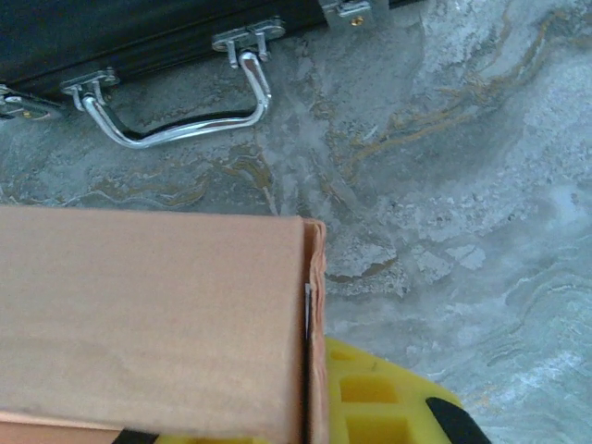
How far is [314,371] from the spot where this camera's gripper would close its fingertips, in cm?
2.3

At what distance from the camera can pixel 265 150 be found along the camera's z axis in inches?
7.81

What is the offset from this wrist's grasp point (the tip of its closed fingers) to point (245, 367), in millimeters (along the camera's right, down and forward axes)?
(-10, -10, -31)

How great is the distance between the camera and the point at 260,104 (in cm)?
18.3

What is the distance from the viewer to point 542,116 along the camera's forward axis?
0.159 m

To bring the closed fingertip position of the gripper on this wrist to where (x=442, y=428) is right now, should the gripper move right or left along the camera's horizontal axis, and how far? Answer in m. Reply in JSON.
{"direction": "right", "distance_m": 0.021}

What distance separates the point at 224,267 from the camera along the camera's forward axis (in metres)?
0.077

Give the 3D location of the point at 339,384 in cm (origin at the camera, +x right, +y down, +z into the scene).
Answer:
(0.8, 3.2, 7.0)

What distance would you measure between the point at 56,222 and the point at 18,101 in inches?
6.34

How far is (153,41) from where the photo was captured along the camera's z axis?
0.164m

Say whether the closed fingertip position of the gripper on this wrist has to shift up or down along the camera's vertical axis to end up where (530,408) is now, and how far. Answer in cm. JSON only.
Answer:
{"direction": "down", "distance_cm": 5.2}

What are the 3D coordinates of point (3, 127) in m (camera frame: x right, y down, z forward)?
(-0.210, -0.068, 0.255)

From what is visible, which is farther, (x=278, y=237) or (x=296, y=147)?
(x=296, y=147)

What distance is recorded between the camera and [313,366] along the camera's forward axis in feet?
0.234

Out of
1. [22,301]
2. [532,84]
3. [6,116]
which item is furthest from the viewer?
[6,116]

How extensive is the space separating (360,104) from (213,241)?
13.0 centimetres

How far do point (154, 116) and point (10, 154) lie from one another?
4.92 inches

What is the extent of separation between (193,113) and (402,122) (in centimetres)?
11.7

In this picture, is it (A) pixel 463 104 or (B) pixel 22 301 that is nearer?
(B) pixel 22 301

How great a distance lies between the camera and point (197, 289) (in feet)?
0.239

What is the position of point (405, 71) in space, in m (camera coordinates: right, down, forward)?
(0.053, -0.073, 0.175)

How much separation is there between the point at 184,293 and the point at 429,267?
0.137 m

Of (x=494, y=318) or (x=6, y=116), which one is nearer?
(x=494, y=318)

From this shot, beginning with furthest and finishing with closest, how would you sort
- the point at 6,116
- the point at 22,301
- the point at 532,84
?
the point at 6,116
the point at 532,84
the point at 22,301

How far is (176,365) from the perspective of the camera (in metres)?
0.062

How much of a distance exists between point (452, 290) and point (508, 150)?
7.0 cm

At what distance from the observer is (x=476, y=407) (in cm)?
17.4
